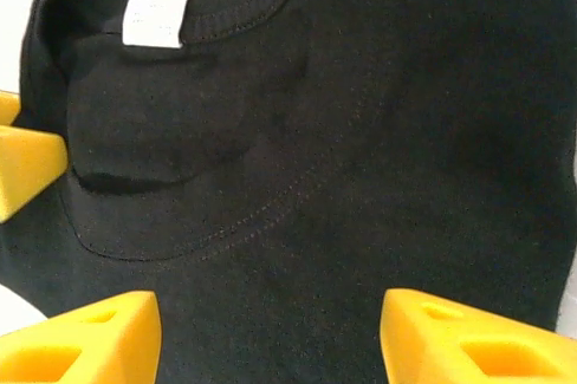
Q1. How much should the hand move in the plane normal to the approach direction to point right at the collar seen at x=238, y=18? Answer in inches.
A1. Shift 0.4 inches to the left and 1.5 inches up.

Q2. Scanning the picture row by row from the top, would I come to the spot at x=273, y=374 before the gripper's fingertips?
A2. No.

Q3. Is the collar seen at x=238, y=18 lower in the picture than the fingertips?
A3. No.

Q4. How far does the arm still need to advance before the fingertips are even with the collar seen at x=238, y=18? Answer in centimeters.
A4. Roughly 9.8 centimeters ahead of the tips.

